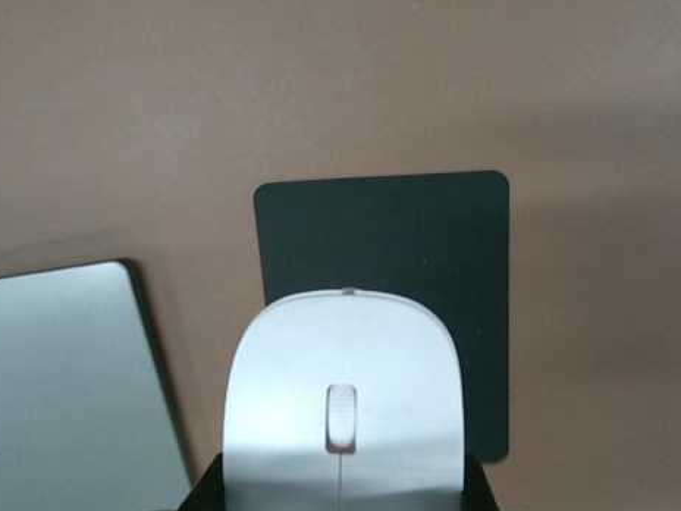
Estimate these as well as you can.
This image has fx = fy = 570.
In the depth comparison of the surface at (608, 460) and the mouse at (342, 426), the closer one is the mouse at (342, 426).
The estimated depth of the surface at (109, 31) from the camera is 0.365 meters.
Looking at the surface at (60, 85) and the surface at (416, 432), the one further back is the surface at (60, 85).
In this image, the depth of the surface at (352, 200) is roughly 0.368 meters.
The estimated distance from the mouse at (342, 426) to the surface at (109, 31) is 0.329 meters.
Taking depth into account, the surface at (608, 460) and the surface at (529, 116) are 0.248 meters apart.
In this image, the depth of the surface at (529, 116) is roughly 0.346 meters.
The image puts the surface at (581, 34) at a depth of 0.334 meters.
